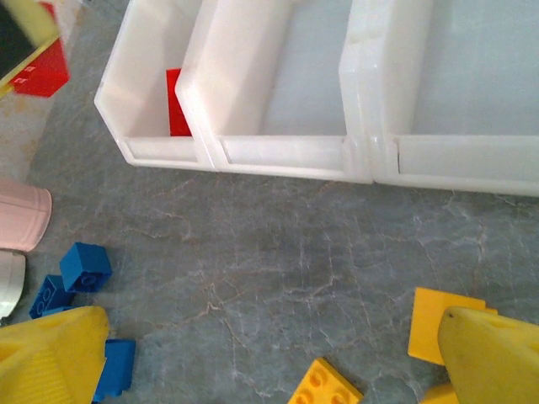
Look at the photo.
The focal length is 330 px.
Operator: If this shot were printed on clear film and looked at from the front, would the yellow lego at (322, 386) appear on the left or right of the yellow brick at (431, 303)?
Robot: left
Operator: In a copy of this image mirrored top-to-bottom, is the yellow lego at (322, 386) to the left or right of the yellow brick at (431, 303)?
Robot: left
